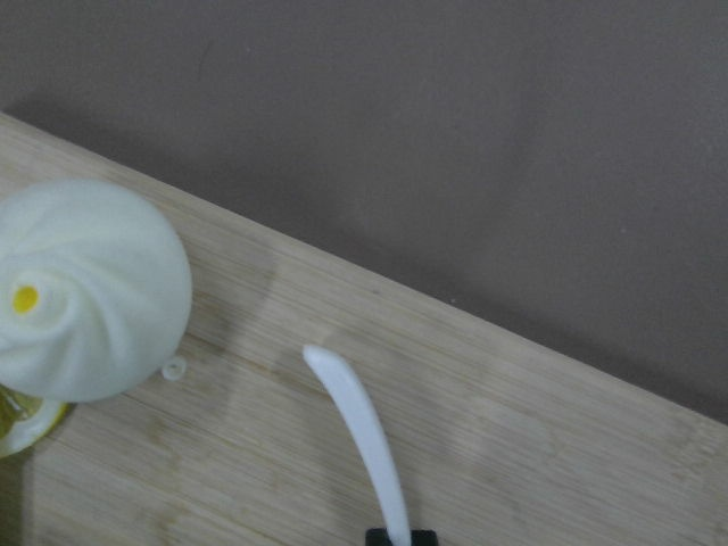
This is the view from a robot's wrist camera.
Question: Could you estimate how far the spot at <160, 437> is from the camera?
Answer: 16.1 centimetres

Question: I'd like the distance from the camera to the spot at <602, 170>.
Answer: 16.5 centimetres

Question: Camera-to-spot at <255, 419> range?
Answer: 15.9 centimetres

